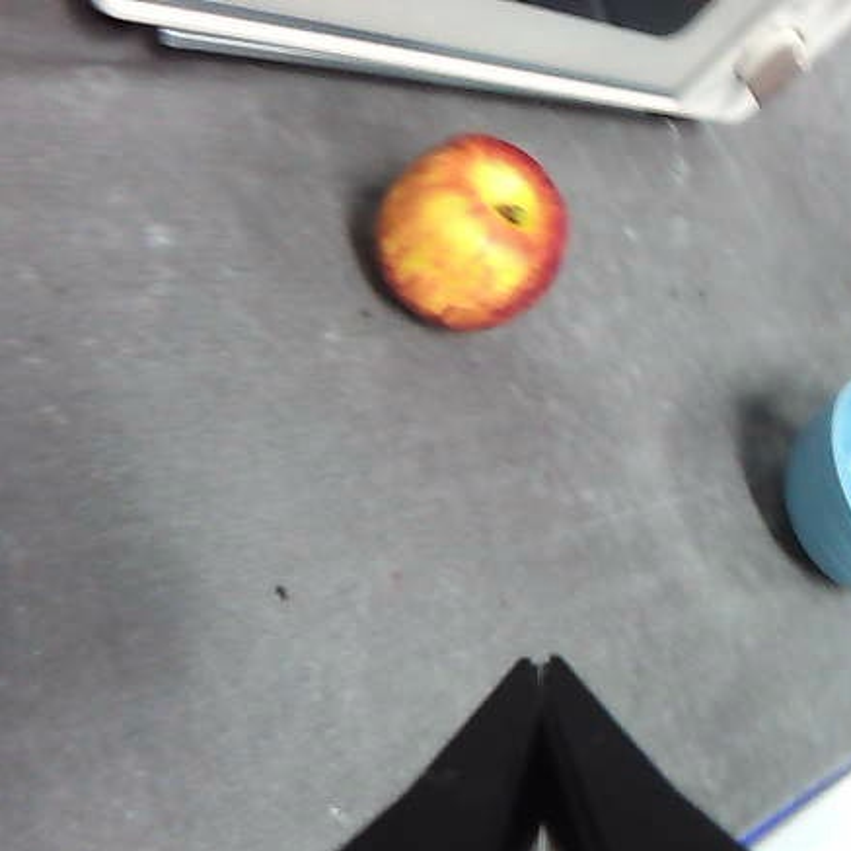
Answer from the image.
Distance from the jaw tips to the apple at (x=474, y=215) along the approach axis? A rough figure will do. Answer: Looks like 24 centimetres.
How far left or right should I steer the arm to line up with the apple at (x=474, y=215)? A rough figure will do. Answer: It's 3 centimetres to the left.
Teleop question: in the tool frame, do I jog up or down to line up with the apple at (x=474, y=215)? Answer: You'd move up.
